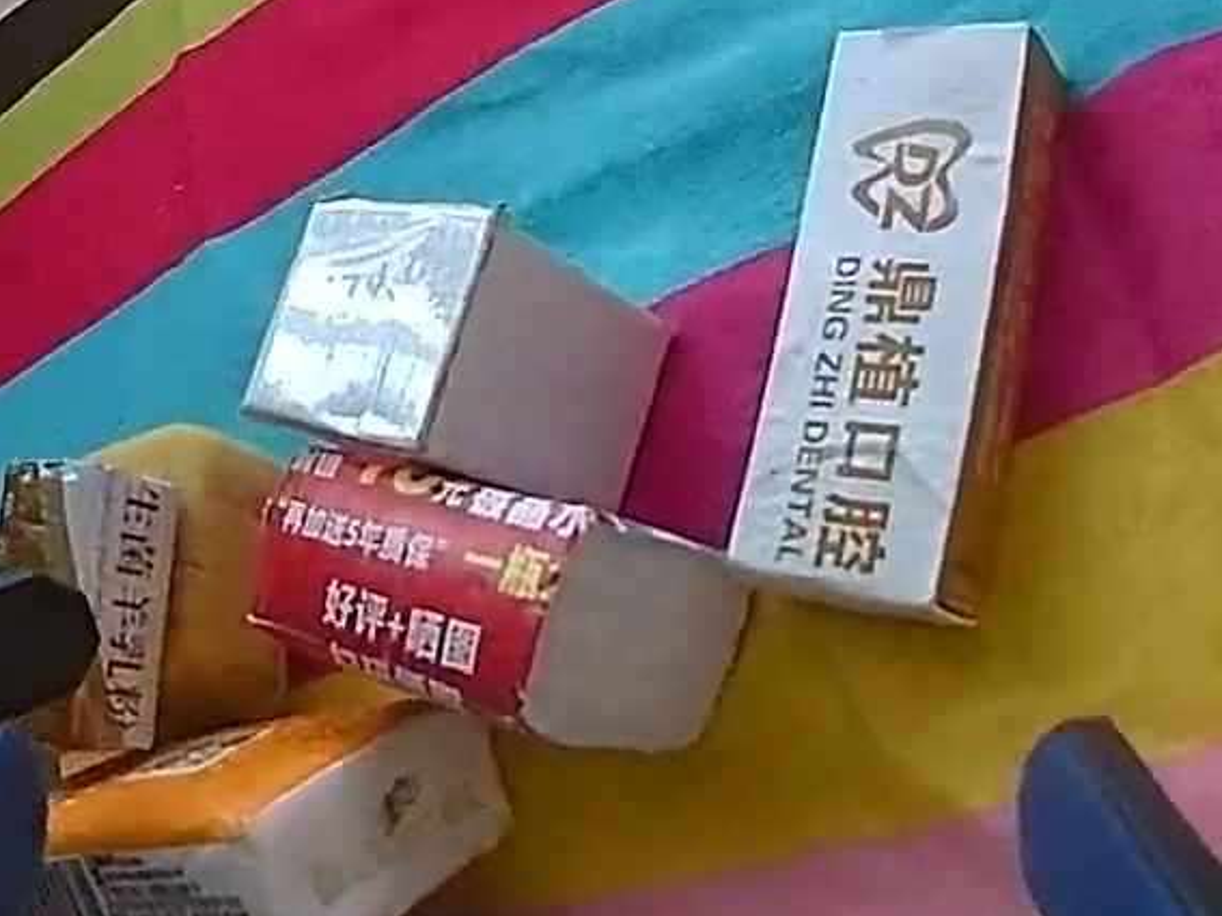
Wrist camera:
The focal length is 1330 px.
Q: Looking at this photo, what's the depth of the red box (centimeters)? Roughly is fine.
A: Around 15 cm
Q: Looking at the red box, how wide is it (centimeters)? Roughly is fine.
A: Around 3 cm
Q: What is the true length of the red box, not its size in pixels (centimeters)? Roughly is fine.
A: Around 7 cm
